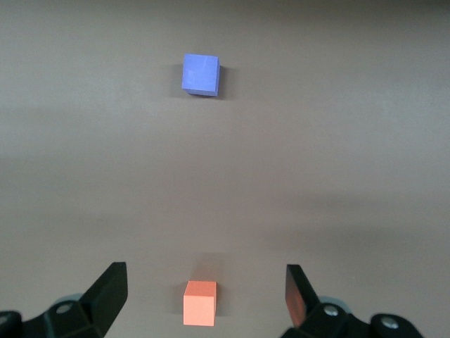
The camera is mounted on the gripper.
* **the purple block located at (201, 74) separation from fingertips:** 38.4 cm
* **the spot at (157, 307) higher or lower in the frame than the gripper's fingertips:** lower
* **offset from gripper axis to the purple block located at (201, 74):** left 3.0 cm, then up 18.9 cm
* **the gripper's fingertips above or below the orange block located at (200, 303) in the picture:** above
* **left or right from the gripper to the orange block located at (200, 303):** left
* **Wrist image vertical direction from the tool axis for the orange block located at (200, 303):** down
